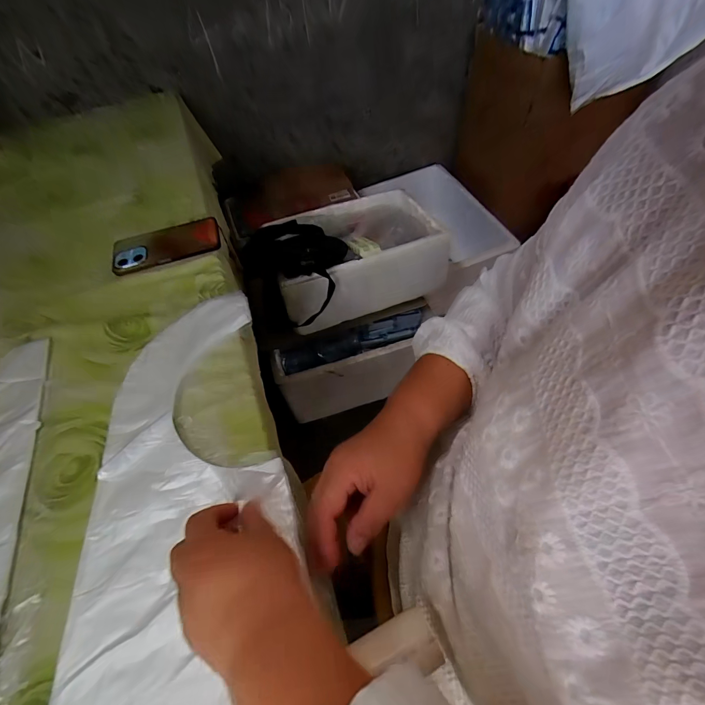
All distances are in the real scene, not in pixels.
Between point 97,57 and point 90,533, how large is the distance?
0.875m

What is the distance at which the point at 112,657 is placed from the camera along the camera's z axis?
0.920ft

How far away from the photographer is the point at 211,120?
3.151ft

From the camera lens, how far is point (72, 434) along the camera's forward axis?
39.7cm

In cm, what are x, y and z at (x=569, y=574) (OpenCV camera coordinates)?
(10.8, 11.0, 17.5)

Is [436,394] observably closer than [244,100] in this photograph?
Yes

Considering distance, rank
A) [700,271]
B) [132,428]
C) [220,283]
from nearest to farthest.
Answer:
[700,271] < [132,428] < [220,283]

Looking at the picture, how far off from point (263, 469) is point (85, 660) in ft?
0.631

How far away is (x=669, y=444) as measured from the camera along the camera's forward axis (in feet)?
0.512

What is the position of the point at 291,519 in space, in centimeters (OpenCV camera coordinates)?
(-5.8, 15.8, 33.2)

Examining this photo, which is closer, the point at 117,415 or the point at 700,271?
the point at 700,271

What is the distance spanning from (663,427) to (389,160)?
1.480 m

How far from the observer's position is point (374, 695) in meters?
0.178

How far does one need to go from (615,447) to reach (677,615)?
2.68 inches

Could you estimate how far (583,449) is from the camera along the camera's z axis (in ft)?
0.586

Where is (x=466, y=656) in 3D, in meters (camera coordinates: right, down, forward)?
(0.084, 0.223, 0.259)

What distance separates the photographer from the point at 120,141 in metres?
0.650

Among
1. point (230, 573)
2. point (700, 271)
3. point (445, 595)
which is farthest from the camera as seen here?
point (445, 595)

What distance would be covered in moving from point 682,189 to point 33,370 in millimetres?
628

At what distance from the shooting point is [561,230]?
22.8 centimetres

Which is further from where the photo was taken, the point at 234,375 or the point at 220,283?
the point at 220,283

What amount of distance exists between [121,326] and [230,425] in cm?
22.3

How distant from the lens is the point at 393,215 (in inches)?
37.01
